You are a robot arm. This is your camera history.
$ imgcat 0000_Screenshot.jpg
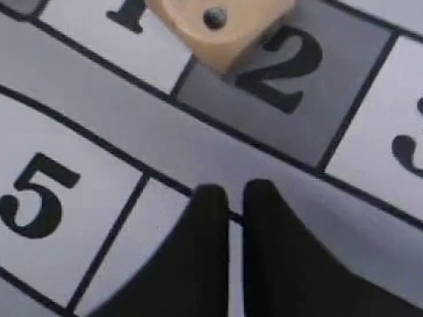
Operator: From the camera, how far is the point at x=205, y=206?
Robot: ~10.5 centimetres.
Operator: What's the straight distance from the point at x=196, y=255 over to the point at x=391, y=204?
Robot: ~8.5 centimetres.
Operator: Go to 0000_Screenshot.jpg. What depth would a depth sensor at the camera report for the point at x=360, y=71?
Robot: ~15.7 centimetres.
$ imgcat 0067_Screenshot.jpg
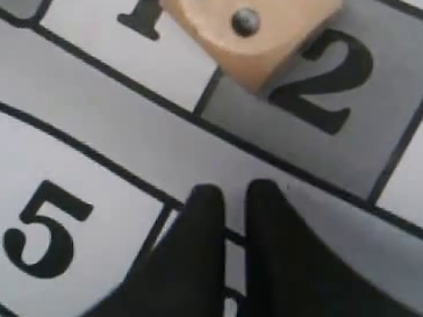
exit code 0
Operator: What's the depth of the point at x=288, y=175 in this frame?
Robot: ~13.9 centimetres.
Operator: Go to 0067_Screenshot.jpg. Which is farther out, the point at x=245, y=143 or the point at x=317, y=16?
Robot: The point at x=245, y=143.
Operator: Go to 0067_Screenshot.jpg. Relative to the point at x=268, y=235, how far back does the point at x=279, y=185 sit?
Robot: ~4.6 centimetres.
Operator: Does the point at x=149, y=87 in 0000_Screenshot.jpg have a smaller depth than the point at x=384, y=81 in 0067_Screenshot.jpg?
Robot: No.
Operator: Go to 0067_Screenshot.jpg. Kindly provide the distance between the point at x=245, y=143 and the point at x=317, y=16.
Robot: ~4.1 centimetres.
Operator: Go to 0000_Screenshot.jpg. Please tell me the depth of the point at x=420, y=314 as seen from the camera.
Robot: ~15.5 centimetres.
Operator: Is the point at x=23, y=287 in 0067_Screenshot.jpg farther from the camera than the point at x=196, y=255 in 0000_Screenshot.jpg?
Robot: Yes.
